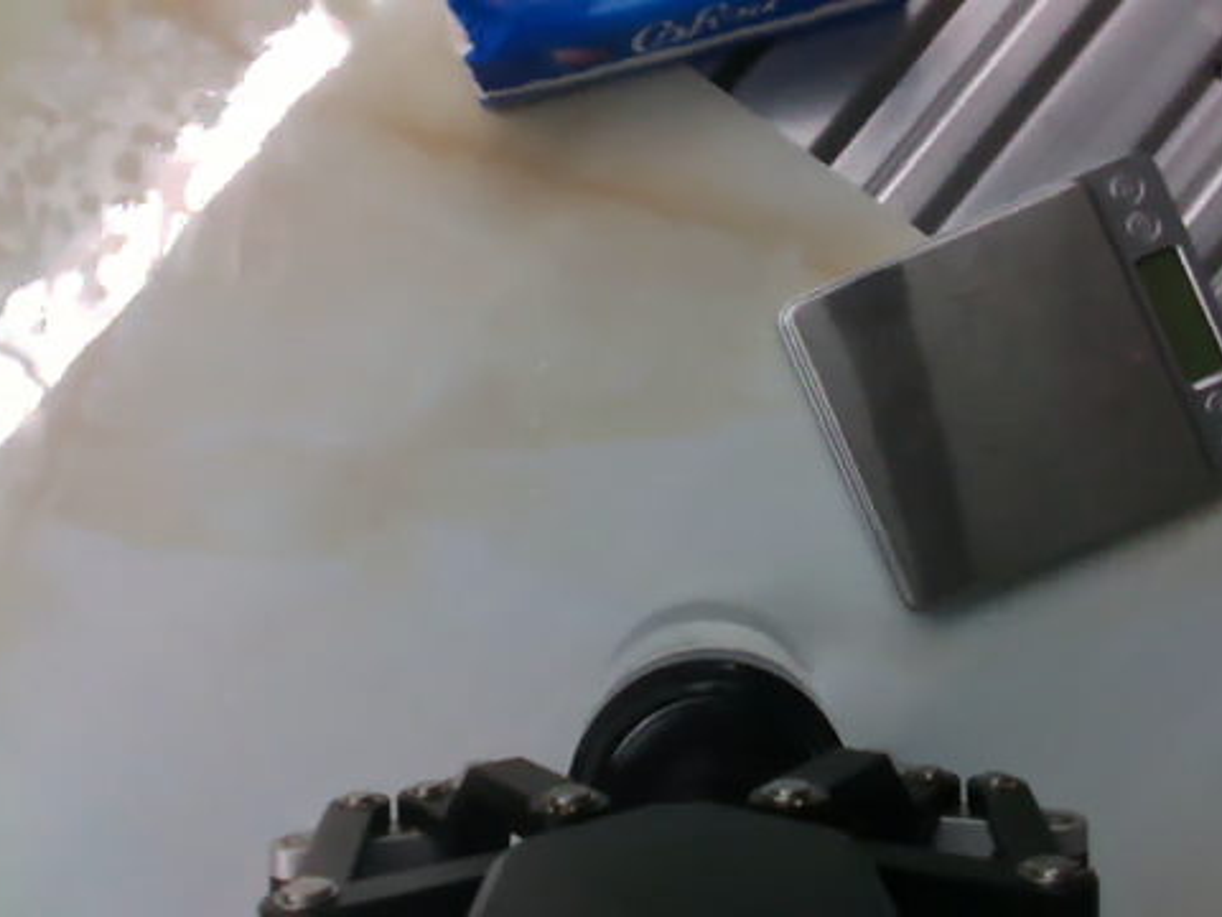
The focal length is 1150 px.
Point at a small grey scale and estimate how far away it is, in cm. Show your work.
Location: (1024, 370)
Endpoints: (842, 472), (1215, 308)
Apparent size = √((1215 − 842)² + (472 − 308)²) = 407 px
Real size ≈ 12.5 cm
Depth = focal length × real size / apparent size = 1150 × 12.5 / 407 = 35.3 cm
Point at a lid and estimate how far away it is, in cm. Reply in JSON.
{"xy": [698, 729], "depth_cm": 24.9}
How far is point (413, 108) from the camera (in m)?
0.364
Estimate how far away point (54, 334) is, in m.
0.361
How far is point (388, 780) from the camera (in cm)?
35.9
